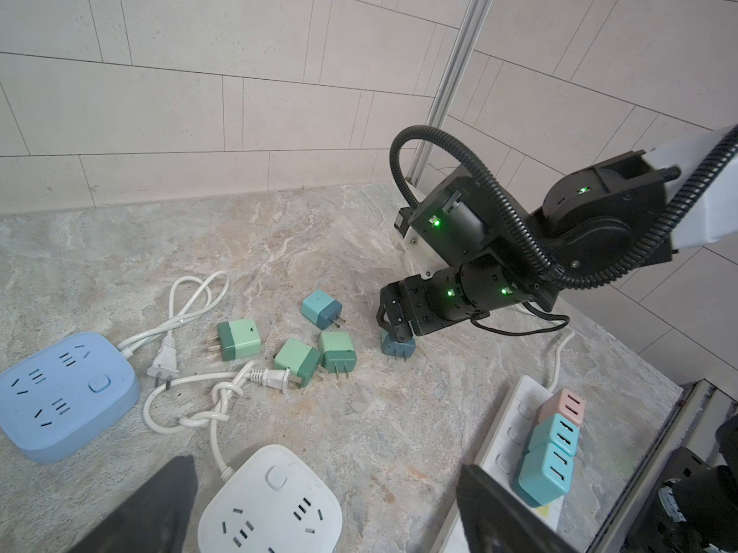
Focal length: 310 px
Which is further into the scene, point column 613, row 179 or point column 346, row 446? Answer: point column 346, row 446
Let me know the depth of point column 113, row 189. Answer: 50.5 cm
Along the viewing direction, how far away is point column 219, row 37? Answer: 49.5 cm
Is point column 596, row 359 located more distant from the camera compared to point column 58, row 311? Answer: yes
